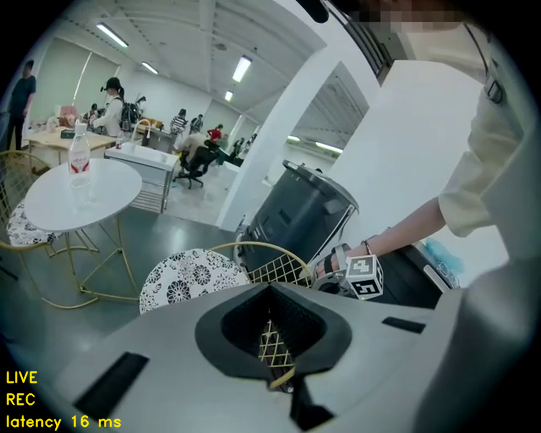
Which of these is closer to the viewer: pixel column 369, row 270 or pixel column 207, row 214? Pretty sure it's pixel column 369, row 270.
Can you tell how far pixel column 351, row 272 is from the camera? It's about 233 millimetres away.
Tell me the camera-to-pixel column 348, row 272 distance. It's 237 millimetres away.
